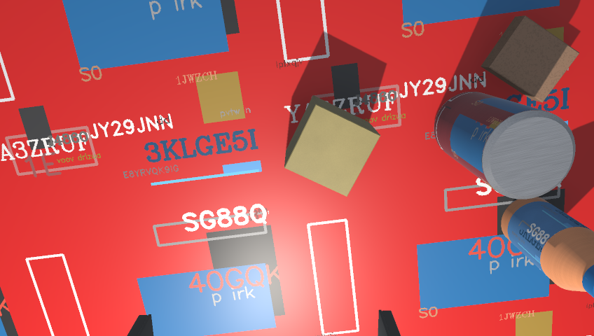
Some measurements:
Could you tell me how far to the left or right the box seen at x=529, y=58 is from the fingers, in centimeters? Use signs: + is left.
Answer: -22.1
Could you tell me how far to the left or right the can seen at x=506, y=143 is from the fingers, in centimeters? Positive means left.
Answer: -15.9
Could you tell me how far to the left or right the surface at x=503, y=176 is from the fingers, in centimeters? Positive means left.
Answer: -16.0
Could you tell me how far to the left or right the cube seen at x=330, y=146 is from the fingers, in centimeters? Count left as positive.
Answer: -4.2
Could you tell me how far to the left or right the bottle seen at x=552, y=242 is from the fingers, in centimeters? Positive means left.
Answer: -23.1
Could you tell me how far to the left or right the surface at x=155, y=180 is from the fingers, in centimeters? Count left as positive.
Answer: 13.0
